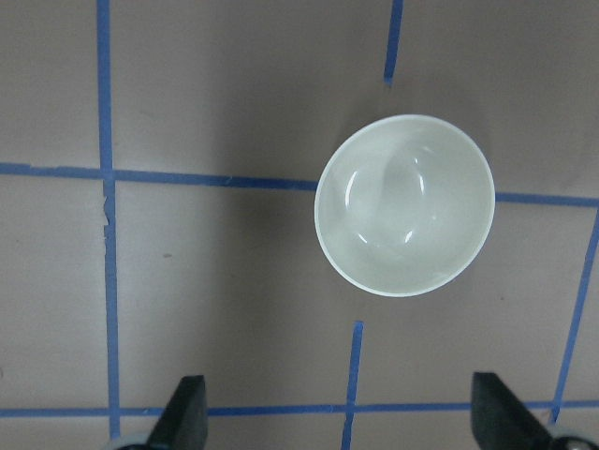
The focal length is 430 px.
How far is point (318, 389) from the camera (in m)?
0.492
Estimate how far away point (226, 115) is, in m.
0.412
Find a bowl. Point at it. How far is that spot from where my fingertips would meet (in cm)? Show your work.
Where the fingertips would meet: at (335, 382), depth ~ 16.0 cm
Bowl: at (404, 203), depth ~ 44.8 cm
Ahead = object depth - fingertip depth = 44.8 - 16.0 = 28.8 cm
Right of the fingertips ~ 9.3 cm
Down from the fingertips ~ -8.0 cm
Straight-line distance = sqrt(ahead**2 + right**2 + down**2) = sqrt(28.8**2 + 9.3**2 + (-8.0)**2) = 31.3 cm
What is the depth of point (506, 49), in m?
0.426
